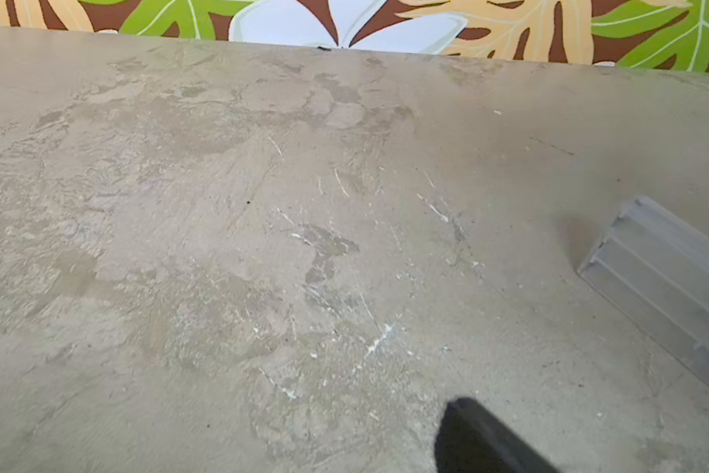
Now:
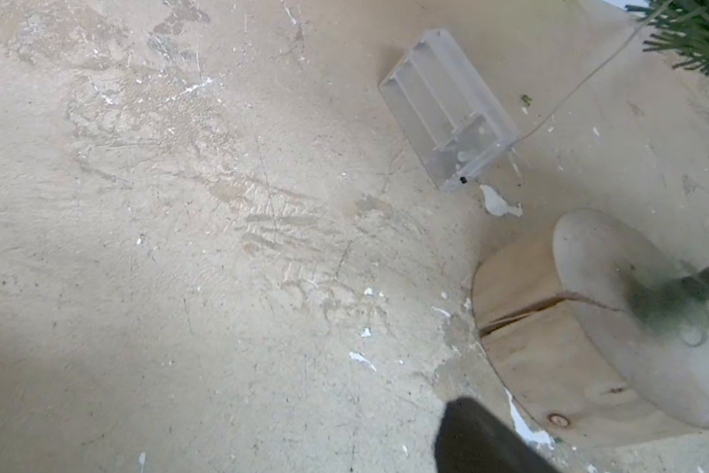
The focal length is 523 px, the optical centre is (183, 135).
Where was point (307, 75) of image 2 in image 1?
[490, 284]
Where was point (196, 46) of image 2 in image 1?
[357, 286]
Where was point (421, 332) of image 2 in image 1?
out of view
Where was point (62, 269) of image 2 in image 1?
out of view
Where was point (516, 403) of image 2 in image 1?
out of view
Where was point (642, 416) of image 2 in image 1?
out of view
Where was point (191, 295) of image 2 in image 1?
out of view
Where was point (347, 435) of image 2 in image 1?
out of view
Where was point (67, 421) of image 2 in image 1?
out of view
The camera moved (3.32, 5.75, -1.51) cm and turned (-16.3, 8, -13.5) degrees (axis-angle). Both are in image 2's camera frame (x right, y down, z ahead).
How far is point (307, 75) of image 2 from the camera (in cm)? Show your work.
In image 1: (490, 284)
Lens distortion: small, but non-square pixels can throw off triangulation
Estimated depth: about 32.9 cm
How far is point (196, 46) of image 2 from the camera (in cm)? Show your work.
In image 1: (357, 286)
Lens distortion: small, but non-square pixels can throw off triangulation
Estimated depth: about 31.1 cm
